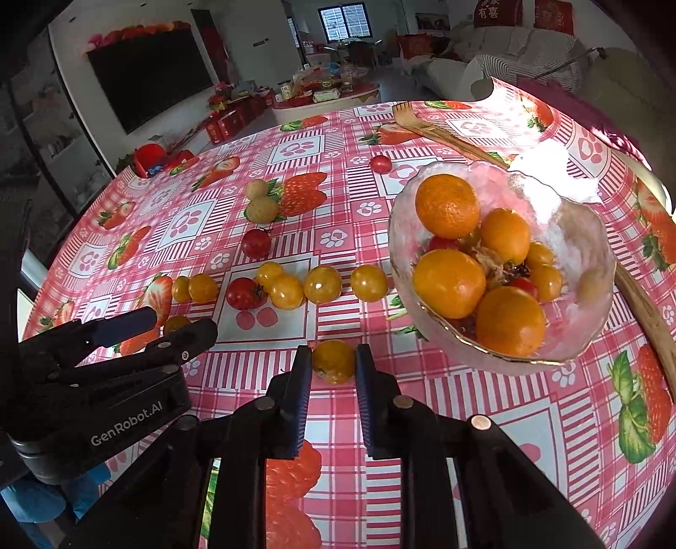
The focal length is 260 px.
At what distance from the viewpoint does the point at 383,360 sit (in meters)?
0.13

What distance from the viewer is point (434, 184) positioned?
0.12m

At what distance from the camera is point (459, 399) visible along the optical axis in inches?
4.14

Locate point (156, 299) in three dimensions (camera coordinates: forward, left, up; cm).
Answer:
(19.6, 15.7, -1.0)

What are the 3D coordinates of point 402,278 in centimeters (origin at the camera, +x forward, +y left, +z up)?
(9.4, -2.6, 0.4)

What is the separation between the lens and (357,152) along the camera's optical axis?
27.0cm

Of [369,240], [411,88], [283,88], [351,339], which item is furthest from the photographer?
[411,88]

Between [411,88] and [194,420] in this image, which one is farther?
[411,88]

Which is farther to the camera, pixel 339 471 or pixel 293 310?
pixel 293 310

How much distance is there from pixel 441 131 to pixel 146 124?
276.6 centimetres

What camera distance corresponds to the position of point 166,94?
1.75 m

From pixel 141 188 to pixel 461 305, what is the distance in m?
0.61

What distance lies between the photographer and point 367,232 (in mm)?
185

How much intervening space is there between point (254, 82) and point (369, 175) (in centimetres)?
426.6

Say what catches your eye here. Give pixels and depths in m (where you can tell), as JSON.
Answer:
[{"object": "small yellow cherry tomato", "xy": [333, 361], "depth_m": 0.112}, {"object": "clear glass fruit bowl", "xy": [592, 270]}, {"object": "pink checked desk", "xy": [444, 406], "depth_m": 0.105}]

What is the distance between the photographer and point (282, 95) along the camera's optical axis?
143.6 cm

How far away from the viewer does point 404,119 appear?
0.963ft

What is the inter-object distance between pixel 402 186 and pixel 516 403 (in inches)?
7.50
